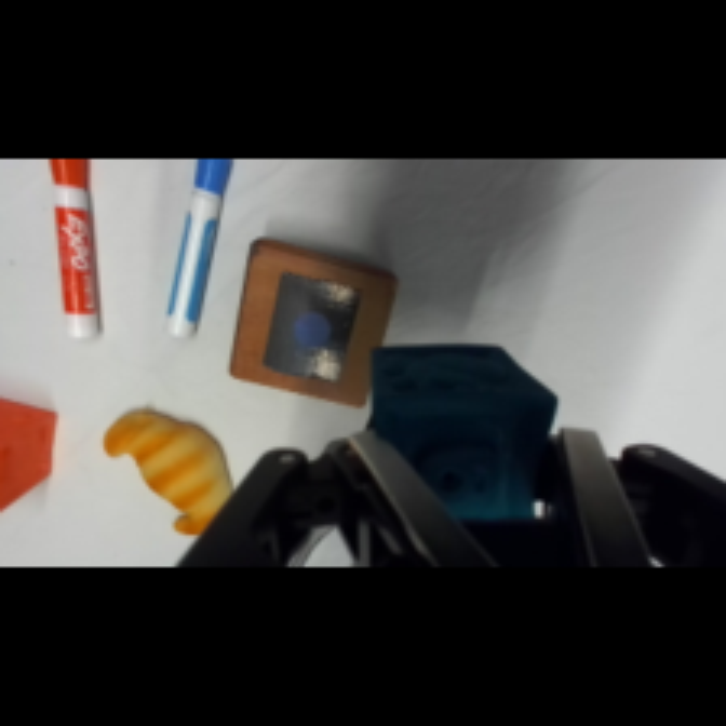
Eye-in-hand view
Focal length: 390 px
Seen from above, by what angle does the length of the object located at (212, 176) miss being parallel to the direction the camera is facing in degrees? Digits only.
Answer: 20
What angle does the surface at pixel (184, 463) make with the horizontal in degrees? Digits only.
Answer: 18
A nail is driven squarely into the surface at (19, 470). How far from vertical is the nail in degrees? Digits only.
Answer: 89
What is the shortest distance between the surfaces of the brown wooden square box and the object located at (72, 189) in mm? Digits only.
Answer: 99
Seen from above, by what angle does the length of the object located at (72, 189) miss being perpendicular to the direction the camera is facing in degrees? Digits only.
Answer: 85
